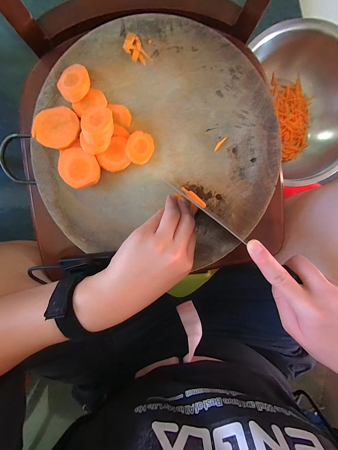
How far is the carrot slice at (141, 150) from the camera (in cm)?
25.4
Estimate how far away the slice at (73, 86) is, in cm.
23.8
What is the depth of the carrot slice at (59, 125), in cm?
23.8
